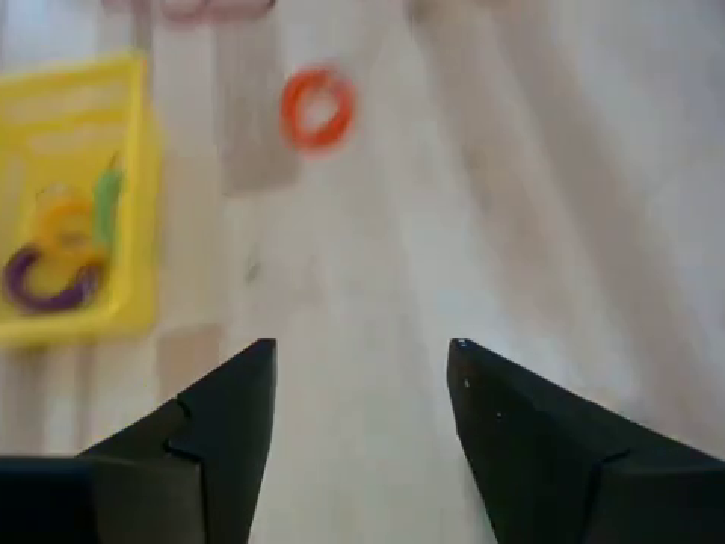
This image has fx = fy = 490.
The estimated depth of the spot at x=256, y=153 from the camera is 0.29 m.
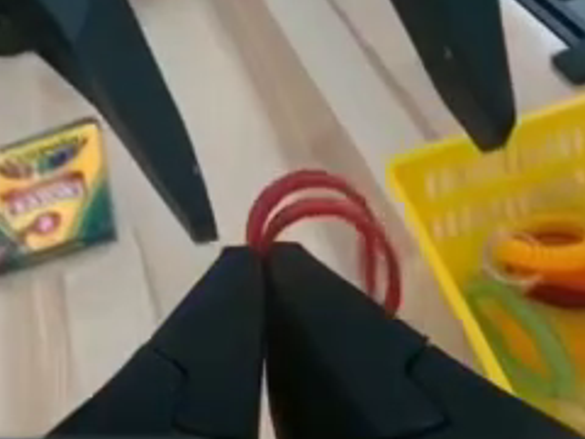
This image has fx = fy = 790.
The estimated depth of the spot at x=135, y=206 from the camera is 0.45 m.
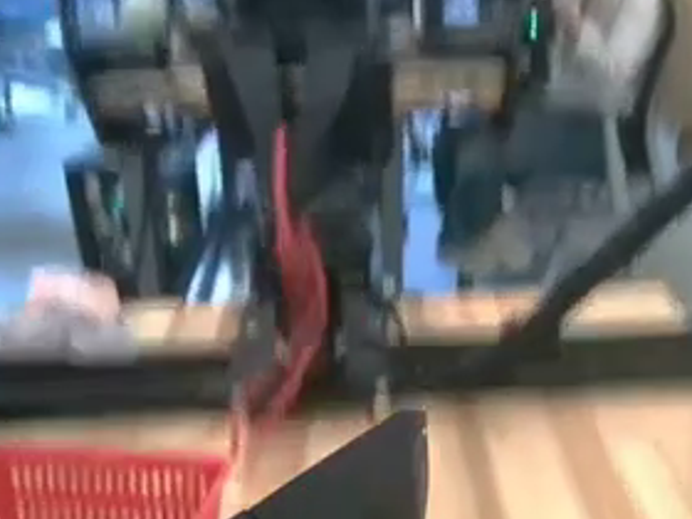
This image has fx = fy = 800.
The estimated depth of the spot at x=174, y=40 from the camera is 0.36 m.
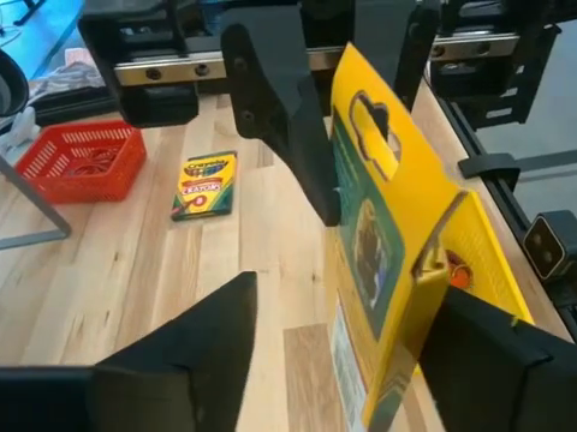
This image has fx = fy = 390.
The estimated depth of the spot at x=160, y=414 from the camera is 0.05 m.
